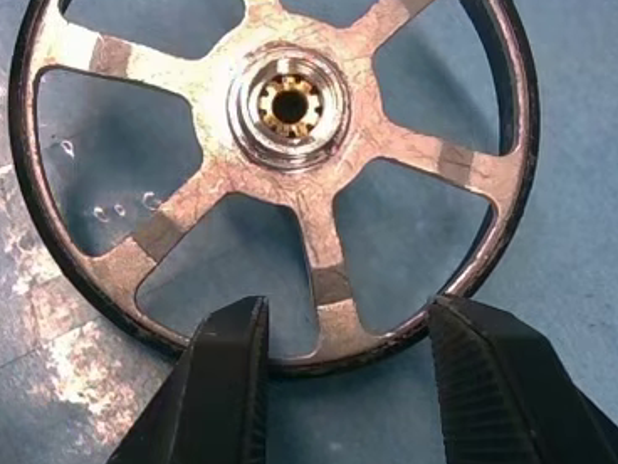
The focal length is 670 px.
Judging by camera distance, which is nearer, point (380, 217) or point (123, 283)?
point (123, 283)

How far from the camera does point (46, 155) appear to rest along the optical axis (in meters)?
0.125

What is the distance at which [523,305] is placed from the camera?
136 millimetres

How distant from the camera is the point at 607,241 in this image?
5.80 inches

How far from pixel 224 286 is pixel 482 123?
2.62 inches

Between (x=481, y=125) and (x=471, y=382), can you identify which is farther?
(x=481, y=125)

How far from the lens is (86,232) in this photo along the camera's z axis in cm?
12.2

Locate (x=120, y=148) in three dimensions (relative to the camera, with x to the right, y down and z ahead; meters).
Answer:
(-0.037, -0.016, 0.128)

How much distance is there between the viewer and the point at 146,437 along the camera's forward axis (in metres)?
0.070

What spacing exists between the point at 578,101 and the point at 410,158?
2.85 inches

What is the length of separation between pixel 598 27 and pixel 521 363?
117 millimetres

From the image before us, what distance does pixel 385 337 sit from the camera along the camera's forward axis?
107 mm

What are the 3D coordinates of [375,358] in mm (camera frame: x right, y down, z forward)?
(11, 20, 107)

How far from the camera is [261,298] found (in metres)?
0.096

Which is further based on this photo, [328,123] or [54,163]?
[54,163]

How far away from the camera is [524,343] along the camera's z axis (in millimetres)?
80

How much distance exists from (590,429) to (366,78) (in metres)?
0.056

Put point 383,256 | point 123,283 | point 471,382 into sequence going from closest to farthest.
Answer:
point 471,382 → point 123,283 → point 383,256

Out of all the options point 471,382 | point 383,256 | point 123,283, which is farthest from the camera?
point 383,256

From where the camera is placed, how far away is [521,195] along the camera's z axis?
0.106 m

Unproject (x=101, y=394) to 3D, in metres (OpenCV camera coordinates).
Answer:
(-0.036, 0.028, 0.112)
